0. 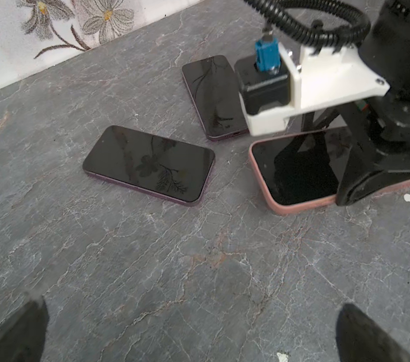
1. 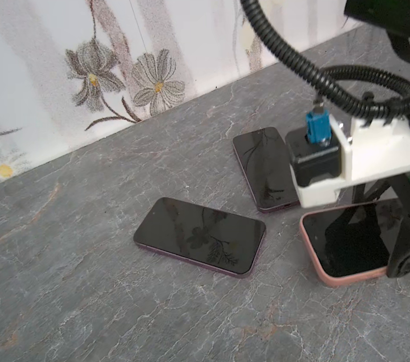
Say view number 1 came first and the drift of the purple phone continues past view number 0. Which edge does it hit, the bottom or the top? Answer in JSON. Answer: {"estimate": "the top"}
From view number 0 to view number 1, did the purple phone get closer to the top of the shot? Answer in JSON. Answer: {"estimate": "no"}
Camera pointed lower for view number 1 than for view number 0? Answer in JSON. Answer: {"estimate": "no"}
